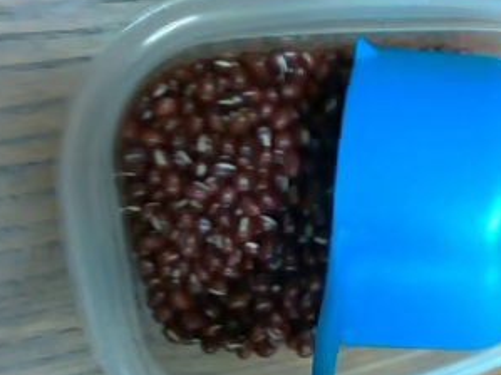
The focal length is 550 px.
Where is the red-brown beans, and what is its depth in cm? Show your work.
Position in the image: (220, 211)
Edge pixels: (202, 349), (240, 52)
Apparent size = √((240 − 202)² + (349 − 52)²) = 299 px
True size ≈ 8.7 cm
Distance from the camera = focal length × true size ÷ apparent size = 550 × 8.7 ÷ 299 = 16.0 cm
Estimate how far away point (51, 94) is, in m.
0.171
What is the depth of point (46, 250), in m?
0.181
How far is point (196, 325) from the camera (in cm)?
15.9
